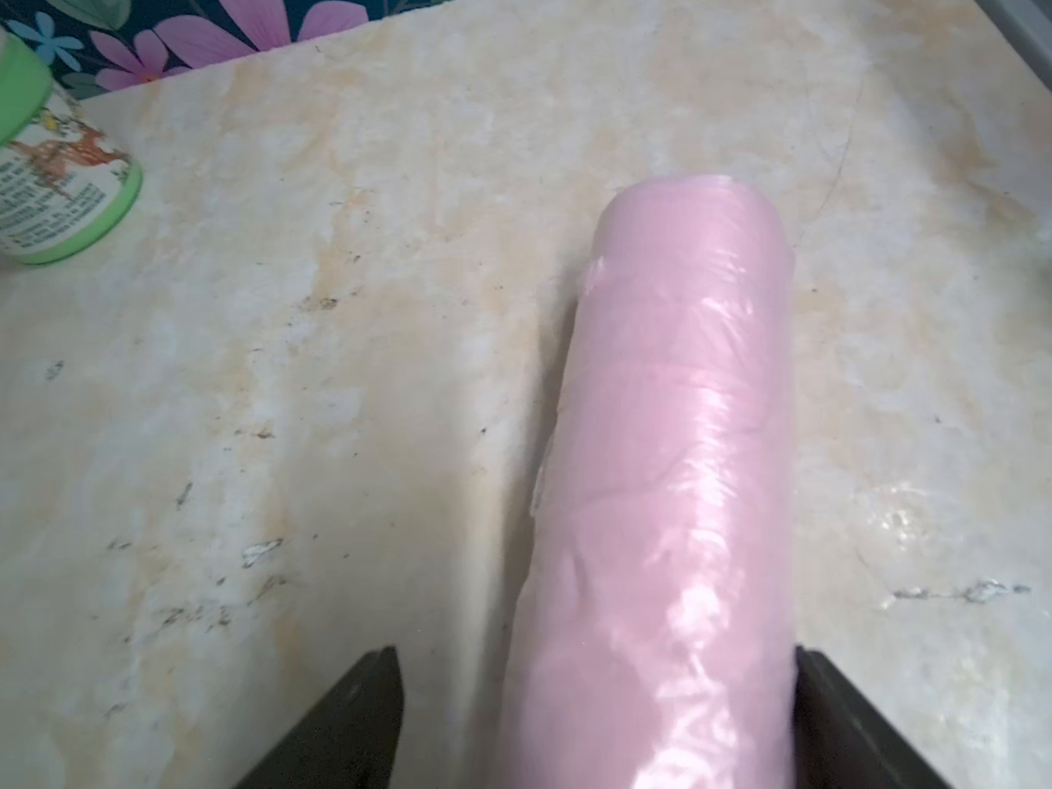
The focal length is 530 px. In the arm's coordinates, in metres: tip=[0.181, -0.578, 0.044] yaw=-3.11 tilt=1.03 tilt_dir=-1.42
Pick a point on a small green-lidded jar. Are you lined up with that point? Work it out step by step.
Small green-lidded jar: at (17, 169)
Spot straight below the gripper: (625, 686)
Error right in the image ≈ -0.220 m
Error up in the image ≈ 0.160 m
Image right, in the arm's axes = (cos(yaw), sin(yaw)) = (cos(-3.11), sin(-3.11)) = (-1.000, -0.032)
Image up, in the arm's axes = (-sin(yaw), cos(yaw)) = (0.032, -1.000)
Move = error right × image right + error up × image up = -0.220 × (-1.000, -0.032) + 0.160 × (0.032, -1.000) = (0.225, -0.153) m
New position = tip + move = (0.181, -0.578) + (0.225, -0.153) = (0.406, -0.731) m
Distance to move = √(0.225² + (-0.153)²) = 0.272 m
Lined up (within 0.02 m)? 0.272 ≥ 0.02, so no
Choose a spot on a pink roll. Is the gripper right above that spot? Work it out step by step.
Pink roll: at (659, 401)
Spot straight below the gripper: (625, 686)
Error right in the image ≈ 0.014 m
Error up in the image ≈ 0.043 m
Image right, in the arm's axes = (cos(yaw), sin(yaw)) = (cos(-3.11), sin(-3.11)) = (-1.000, -0.032)
Image up, in the arm's axes = (-sin(yaw), cos(yaw)) = (0.032, -1.000)
Move = error right × image right + error up × image up = 0.014 × (-1.000, -0.032) + 0.043 × (0.032, -1.000) = (-0.013, -0.043) m
New position = tip + move = (0.181, -0.578) + (-0.013, -0.043) = (0.168, -0.621) m
Distance to move = √((-0.013)² + (-0.043)²) = 0.045 m
Lined up (within 0.02 m)? 0.045 ≥ 0.02, so no
